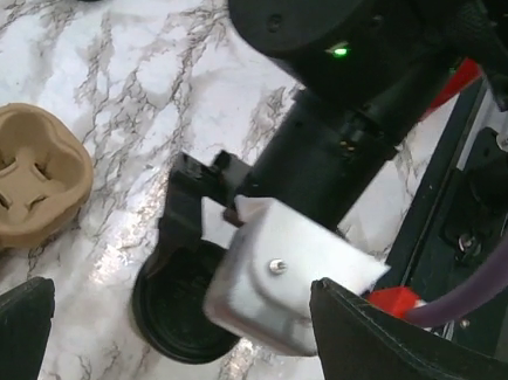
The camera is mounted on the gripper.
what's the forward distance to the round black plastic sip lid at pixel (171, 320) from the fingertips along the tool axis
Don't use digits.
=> Seven centimetres
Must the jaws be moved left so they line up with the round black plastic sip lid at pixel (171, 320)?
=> Yes
